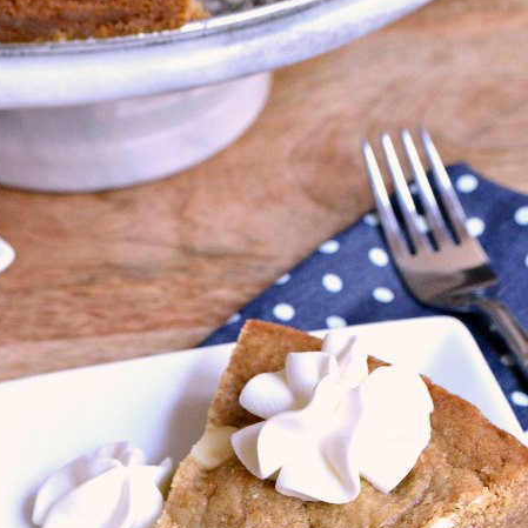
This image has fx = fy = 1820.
Please tell me the depth of the fork tines as seen from the camera.
A: 21.4 in
B: 41.6 in
A
Please tell me the depth of the cake stand base as seen from the camera.
A: 21.8 in
B: 14.4 in
A
Please tell me the depth of the point at 164,166 as seen from the camera.
A: 106.7 in
B: 22.8 in
C: 10.5 in
D: 49.3 in
B
Please tell me the depth of the point at 22,493 as seen from the camera.
A: 11.6 in
B: 27.1 in
C: 41.5 in
D: 17.8 in
D
Please tell me the depth of the point at 371,144 as seen from the camera.
A: 166.6 in
B: 45.0 in
C: 23.4 in
D: 86.6 in
C
Please tell me the depth of the point at 472,430 as seen from the camera.
A: 8.9 in
B: 17.2 in
B
